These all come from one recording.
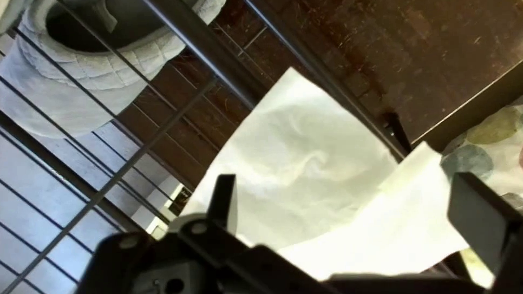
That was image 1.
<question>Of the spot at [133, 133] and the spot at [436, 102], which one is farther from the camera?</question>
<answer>My answer is the spot at [133, 133].</answer>
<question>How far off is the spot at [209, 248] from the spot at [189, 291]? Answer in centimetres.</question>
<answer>That's roughly 2.0 cm.</answer>
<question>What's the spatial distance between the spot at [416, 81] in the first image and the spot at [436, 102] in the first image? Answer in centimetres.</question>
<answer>Around 3.9 cm, point to point.</answer>
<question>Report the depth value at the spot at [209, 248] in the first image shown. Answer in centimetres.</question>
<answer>It's roughly 10.6 cm from the lens.</answer>
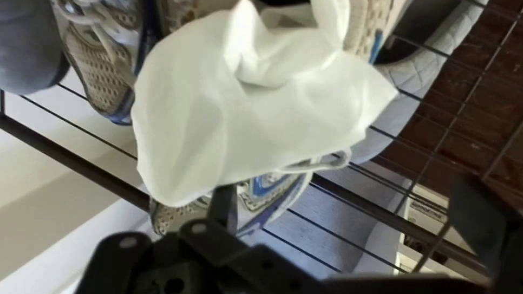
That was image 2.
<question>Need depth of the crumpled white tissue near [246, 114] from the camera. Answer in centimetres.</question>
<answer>15.0 cm, roughly.</answer>
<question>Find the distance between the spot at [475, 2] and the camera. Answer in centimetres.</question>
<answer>It's roughly 30.4 cm from the lens.</answer>
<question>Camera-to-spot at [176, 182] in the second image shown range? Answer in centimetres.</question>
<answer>Its depth is about 14.9 cm.</answer>
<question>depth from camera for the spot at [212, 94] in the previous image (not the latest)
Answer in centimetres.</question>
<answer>Close to 54.8 cm.</answer>
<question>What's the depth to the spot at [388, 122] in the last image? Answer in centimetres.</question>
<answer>36.4 cm from the camera.</answer>
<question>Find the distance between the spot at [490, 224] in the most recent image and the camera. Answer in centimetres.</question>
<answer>I'd estimate 13.0 cm.</answer>
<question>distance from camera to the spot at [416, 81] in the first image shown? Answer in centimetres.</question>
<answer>It's 50.2 cm away.</answer>
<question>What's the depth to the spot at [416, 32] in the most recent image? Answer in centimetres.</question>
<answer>Around 34.7 cm.</answer>
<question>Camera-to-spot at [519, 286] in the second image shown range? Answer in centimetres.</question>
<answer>Looks like 8.2 cm.</answer>
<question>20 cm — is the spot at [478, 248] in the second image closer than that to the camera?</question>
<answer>yes</answer>
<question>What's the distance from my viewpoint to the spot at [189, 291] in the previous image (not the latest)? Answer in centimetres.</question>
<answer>The depth is 11.7 cm.</answer>
